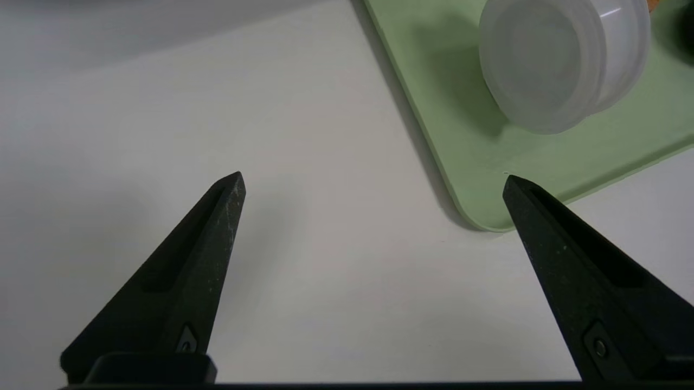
please estimate depth for point (309, 351)
Use metres. Just the number.
0.235
Can you tell how far point (304, 315) is from the camera in metres? Just the number.
0.238
point (290, 148) further than 0.1m from cam
yes
What's the depth to point (100, 279) in metres? Just the number.
0.223
Point (470, 134) is how far from the camera in metres? Just the number.
0.278
